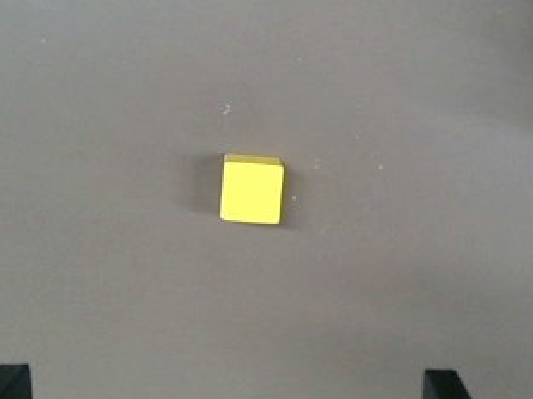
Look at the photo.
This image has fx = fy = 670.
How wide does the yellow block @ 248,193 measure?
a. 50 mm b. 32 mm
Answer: a
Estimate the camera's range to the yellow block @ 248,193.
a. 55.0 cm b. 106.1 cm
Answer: a
